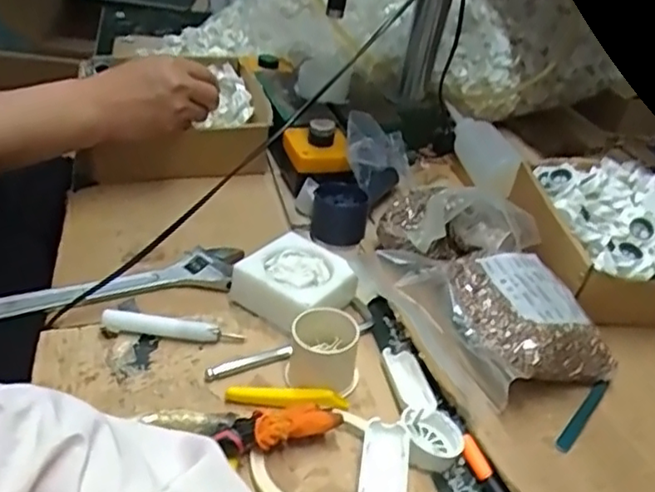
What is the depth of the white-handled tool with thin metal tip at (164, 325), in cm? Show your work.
Edge pixels: (101, 319), (245, 337)
True span across the view ≈ 12.0 cm
Span in pixels = √((245 − 101)² + (337 − 319)²) = 145 px
Focal length ≈ 640 px
Distance from the camera = focal length × true span ÷ span in pixels = 640 × 12.0 ÷ 145 = 53.0 cm
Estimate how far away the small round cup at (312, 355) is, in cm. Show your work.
Edge pixels: (323, 307), (323, 388)
True span across the view ≈ 6.2 cm
Span in pixels = 388 − 307 = 81 px
Distance from the camera = focal length × true span ÷ span in pixels = 640 × 6.2 ÷ 81 = 49.0 cm
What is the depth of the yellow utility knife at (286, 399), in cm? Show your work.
Edge pixels: (224, 395), (346, 400)
True span across the view ≈ 9.2 cm
Span in pixels = √((346 − 224)² + (400 − 395)²) = 122 px
Distance from the camera = focal length × true span ÷ span in pixels = 640 × 9.2 ÷ 122 = 48.3 cm
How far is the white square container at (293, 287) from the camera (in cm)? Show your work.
Edge pixels: (249, 255), (341, 308)
True span across the view ≈ 9.5 cm
Span in pixels = √((341 − 249)² + (308 − 255)²) = 106 px
Distance from the camera = focal length × true span ÷ span in pixels = 640 × 9.5 ÷ 106 = 57.4 cm
